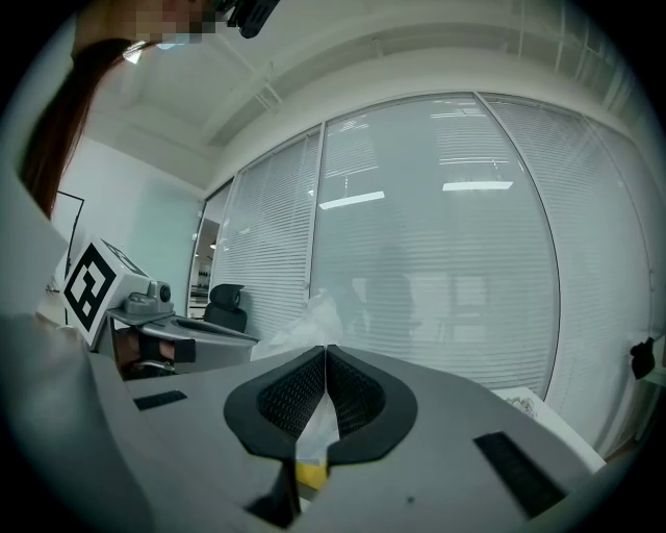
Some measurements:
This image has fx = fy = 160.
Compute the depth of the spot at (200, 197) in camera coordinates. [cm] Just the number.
170.0
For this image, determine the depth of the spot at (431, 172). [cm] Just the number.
56.4
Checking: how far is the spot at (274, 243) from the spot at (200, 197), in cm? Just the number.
188.4
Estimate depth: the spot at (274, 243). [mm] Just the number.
904
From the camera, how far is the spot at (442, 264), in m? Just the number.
0.501
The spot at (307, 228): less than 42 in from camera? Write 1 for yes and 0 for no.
1
